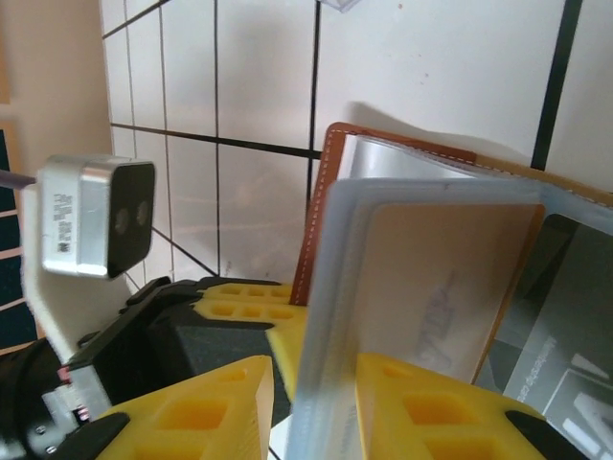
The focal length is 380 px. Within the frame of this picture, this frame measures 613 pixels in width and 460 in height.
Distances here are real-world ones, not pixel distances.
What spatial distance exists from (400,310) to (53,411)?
0.148m

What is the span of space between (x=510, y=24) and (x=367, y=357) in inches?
3.88

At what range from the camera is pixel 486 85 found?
112mm

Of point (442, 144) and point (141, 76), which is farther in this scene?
point (141, 76)

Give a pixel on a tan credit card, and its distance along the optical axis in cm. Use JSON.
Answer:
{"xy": [441, 278], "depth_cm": 8.8}

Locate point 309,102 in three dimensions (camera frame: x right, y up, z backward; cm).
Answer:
(0.2, 6.1, -17.5)

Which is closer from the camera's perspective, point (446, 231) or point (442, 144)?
point (446, 231)

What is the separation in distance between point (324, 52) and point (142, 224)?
0.108 meters

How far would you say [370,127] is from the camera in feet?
0.483

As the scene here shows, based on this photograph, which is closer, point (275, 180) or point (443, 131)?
point (443, 131)

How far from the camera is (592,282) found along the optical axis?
94 millimetres

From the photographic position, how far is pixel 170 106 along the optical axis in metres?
0.312

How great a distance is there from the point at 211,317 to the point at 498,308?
0.100 metres

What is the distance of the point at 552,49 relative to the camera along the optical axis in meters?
0.098

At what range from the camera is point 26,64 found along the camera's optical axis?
0.463 m

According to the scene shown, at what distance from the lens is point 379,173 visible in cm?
13.9

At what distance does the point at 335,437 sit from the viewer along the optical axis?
0.095 m

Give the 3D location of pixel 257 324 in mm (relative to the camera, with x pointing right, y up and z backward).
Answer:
(-18, -34, -142)
